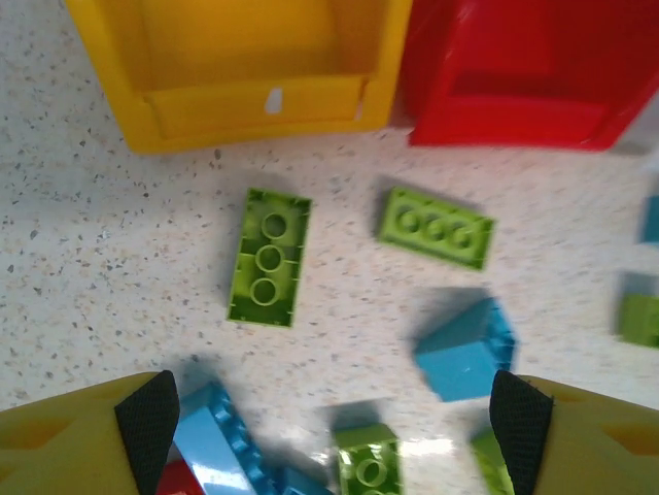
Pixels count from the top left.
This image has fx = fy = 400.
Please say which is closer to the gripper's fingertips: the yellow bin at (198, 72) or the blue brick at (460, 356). The blue brick.
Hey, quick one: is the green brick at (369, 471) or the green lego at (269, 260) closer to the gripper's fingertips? The green lego.
